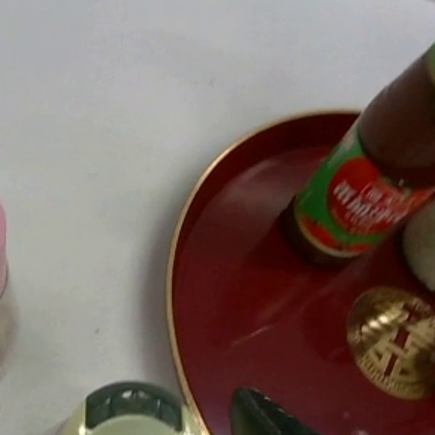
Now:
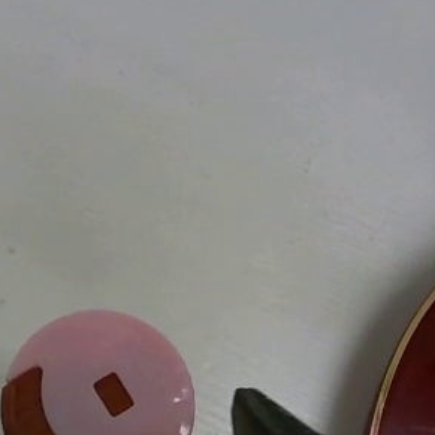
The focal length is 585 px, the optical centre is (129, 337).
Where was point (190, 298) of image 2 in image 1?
[15, 226]
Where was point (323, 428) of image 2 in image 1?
[138, 306]
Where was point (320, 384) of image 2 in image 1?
[130, 275]
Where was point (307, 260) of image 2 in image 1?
[102, 188]
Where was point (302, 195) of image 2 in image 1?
[90, 142]
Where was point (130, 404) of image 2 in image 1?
out of view
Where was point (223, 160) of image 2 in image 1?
[23, 123]
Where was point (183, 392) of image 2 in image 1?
out of view
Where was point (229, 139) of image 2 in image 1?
[25, 108]
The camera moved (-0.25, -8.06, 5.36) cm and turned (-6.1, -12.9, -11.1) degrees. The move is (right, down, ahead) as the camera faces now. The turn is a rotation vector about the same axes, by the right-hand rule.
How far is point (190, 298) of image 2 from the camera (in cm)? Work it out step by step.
In image 1: (15, 226)
Lens distortion: small
Without the rotation = (15, 226) rotated by (6.1, 12.9, 11.1) degrees = (176, 155)
Disparity in y = 155 - 298 = -143 px
Pixels from centre = 155 - 337 = -182 px
Depth = (focal length × move down - pixels from centre × move ahead) / disparity = (585 × (-8.06) - (-182) × 5.36) / (-143) = (-4715.1 - (-975.52)) / (-143) = -3739.58 / (-143) = 26.2 cm
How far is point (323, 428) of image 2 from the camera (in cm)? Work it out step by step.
In image 1: (138, 306)
Lens distortion: small
Without the rotation = (138, 306) rotated by (6.1, 12.9, 11.1) degrees = (285, 257)
Disparity in y = 257 - 428 = -171 px
Pixels from centre = 257 - 337 = -80 px
Depth = (focal length × move down - pixels from centre × move ahead) / disparity = (585 × (-8.06) - (-80) × 5.36) / (-171) = (-4715.1 - (-428.8)) / (-171) = -4286.3 / (-171) = 25.1 cm
